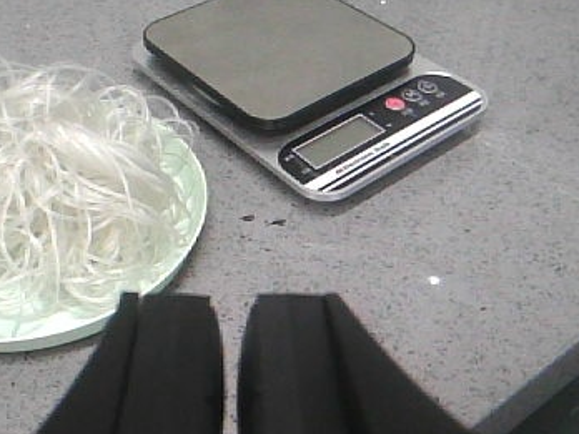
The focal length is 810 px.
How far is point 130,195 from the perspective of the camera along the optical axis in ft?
1.279

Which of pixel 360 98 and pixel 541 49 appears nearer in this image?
pixel 360 98

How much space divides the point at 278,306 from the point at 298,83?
0.386m

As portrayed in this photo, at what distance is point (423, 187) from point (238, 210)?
0.352 ft

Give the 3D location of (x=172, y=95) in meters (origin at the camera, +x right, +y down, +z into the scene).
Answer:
(-0.078, -0.081, 0.533)

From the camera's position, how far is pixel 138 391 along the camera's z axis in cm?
9.2

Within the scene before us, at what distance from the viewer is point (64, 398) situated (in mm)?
88

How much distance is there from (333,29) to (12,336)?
0.290 meters

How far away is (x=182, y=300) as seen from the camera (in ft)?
0.373

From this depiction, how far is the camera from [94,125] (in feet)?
1.274

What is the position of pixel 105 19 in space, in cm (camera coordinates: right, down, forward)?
(-14.2, -15.3, 61.7)

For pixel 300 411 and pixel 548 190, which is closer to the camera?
pixel 300 411

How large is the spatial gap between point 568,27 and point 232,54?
262 mm

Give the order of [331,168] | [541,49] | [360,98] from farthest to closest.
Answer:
[541,49] → [360,98] → [331,168]

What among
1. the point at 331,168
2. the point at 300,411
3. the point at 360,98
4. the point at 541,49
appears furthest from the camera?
the point at 541,49

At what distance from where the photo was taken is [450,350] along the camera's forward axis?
39.1cm

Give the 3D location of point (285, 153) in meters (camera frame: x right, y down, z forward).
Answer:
(-0.002, -0.036, 0.459)

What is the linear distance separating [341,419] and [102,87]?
1.588 feet

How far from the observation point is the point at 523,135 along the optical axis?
51.1 centimetres

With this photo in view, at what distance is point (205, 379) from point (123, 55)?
512 mm

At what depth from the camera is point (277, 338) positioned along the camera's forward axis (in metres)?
0.107

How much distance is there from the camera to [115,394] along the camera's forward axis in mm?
89
